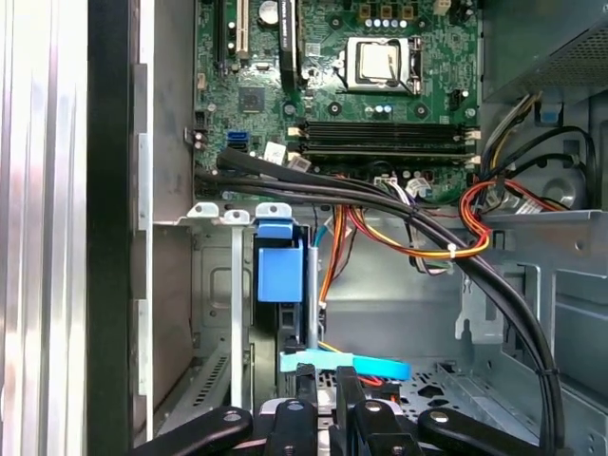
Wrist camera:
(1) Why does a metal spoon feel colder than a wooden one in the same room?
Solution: Metal carries heat away from your hand faster than wood does.
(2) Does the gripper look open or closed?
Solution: Nearly closed.
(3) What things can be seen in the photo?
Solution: An open computer case, a green circuit board, memory slots, cables, blue plastic parts and a black gripper.
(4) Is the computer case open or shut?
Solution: The computer case is open, with its insides showing.
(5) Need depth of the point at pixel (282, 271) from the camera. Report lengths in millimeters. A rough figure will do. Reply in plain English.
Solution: 185 millimeters.
